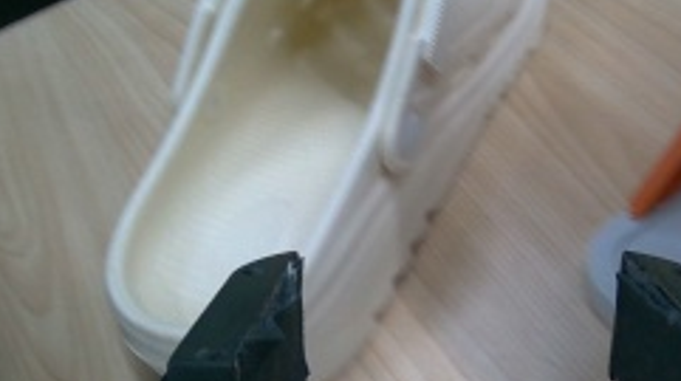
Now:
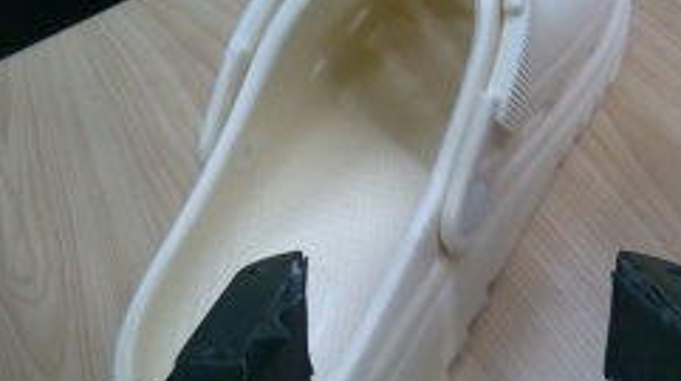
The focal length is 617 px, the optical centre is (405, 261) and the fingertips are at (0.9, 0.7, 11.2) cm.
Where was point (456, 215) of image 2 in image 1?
[394, 139]
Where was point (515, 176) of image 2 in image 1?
[448, 118]
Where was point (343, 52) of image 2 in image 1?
[297, 24]
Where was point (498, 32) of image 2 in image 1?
out of view
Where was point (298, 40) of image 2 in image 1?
[257, 5]
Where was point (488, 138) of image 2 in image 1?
[417, 74]
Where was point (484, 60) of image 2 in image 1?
[412, 10]
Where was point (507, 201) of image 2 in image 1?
[441, 139]
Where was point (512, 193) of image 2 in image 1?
[446, 133]
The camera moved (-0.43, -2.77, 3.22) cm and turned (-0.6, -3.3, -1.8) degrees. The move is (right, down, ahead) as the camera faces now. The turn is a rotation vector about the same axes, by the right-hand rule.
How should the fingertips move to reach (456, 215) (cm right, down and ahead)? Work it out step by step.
Same point in image 1: (394, 139)
Lens distortion: small
Without the rotation = (394, 139) rotated by (0.6, 3.3, 1.8) degrees = (434, 132)
Disparity in y = 132 − 215 = -83 px
Pixels from centre = 132 − 261 = -129 px
Depth = (focal length × move down − pixels from centre × move ahead) / disparity = (617 × (-2.77) − (-129) × 3.22) / (-83) = (-1709.09 − (-415.38)) / (-83) = -1293.71 / (-83) = 15.6 cm
Right of the camera = (x − centre x) × depth / focal length = (456 − 405) × 15.6 / 617 = 1.3 cm
Down from the camera = (y − centre y) × depth / focal length = (215 − 261) × 15.6 / 617 = -1.2 cm
From the fingertips = (right, down, depth) − fingertips = (1.3, -1.2, 15.6) − (0.9, 0.7, 11.2) = (0.4, -1.9, 4.4) cm
Is that point where the fingertips would close? no
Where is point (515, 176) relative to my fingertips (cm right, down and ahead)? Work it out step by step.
Same point in image 1: (448, 118)
Lens distortion: small
Without the rotation = (448, 118) rotated by (0.6, 3.3, 1.8) degrees = (489, 112)
Disparity in y = 112 − 176 = -64 px
Pixels from centre = 112 − 261 = -149 px
Depth = (focal length × move down − pixels from centre × move ahead) / disparity = (617 × (-2.77) − (-149) × 3.22) / (-64) = (-1709.09 − (-479.78)) / (-64) = -1229.31 / (-64) = 19.2 cm
Right of the camera = (x − centre x) × depth / focal length = (515 − 405) × 19.2 / 617 = 3.4 cm
Down from the camera = (y − centre y) × depth / focal length = (176 − 261) × 19.2 / 617 = -2.6 cm
From the fingertips = (right, down, depth) − fingertips = (3.4, -2.6, 19.2) − (0.9, 0.7, 11.2) = (2.5, -3.3, 8.0) cm
Is that point where the fingertips would close? no
